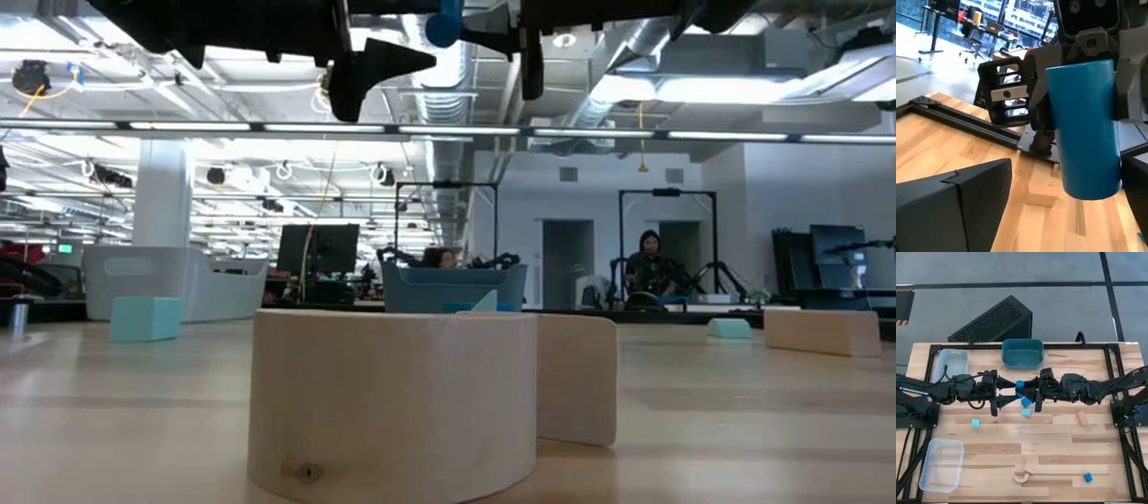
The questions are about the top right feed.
Query: In this image, is the cylinder at (x=1084, y=133) less than 1 centimetre from the tips of the fingers?
Result: no
